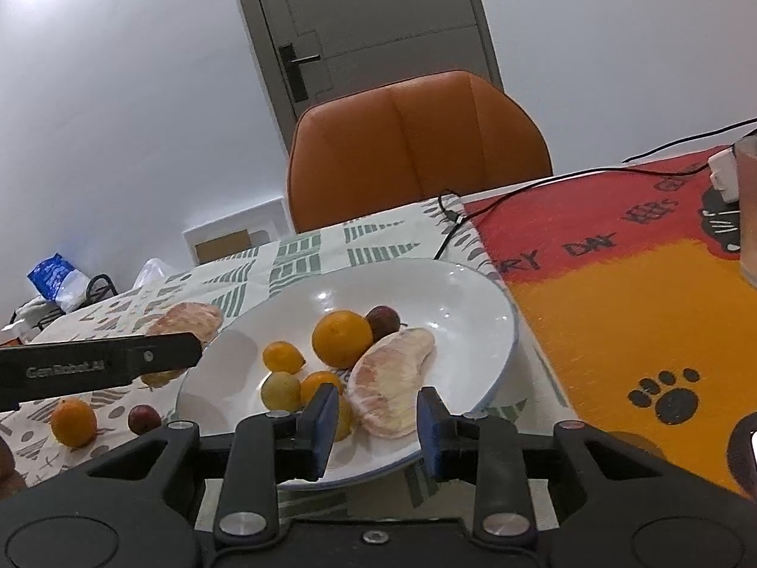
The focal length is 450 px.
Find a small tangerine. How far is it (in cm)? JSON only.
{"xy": [284, 356], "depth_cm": 29.2}
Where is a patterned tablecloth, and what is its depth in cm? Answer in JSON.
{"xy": [303, 252], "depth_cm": 50.8}
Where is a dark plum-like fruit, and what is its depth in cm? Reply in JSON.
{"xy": [382, 320], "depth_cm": 28.6}
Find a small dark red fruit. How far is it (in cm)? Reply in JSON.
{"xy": [143, 418], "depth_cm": 27.5}
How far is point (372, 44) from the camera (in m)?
1.50
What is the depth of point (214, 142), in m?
1.62
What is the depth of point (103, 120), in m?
1.53
